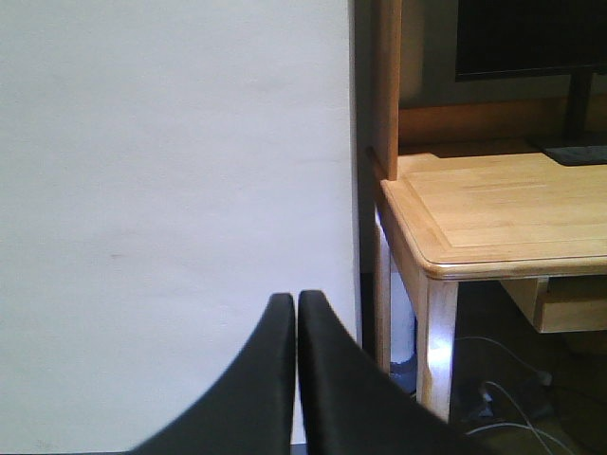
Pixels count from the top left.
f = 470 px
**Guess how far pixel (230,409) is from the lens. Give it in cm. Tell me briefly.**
Along the camera's viewing axis, pixel (230,409) is 6.9 centimeters out.

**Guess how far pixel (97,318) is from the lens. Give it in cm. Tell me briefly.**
Along the camera's viewing axis, pixel (97,318) is 95.4 centimeters out.

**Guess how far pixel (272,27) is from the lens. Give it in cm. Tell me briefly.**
Along the camera's viewing axis, pixel (272,27) is 73.7 centimeters out.

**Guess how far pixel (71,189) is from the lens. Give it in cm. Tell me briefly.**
Along the camera's viewing axis, pixel (71,189) is 84.7 centimeters out.

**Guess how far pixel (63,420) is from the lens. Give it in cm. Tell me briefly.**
Along the camera's viewing axis, pixel (63,420) is 106.2 centimeters out.

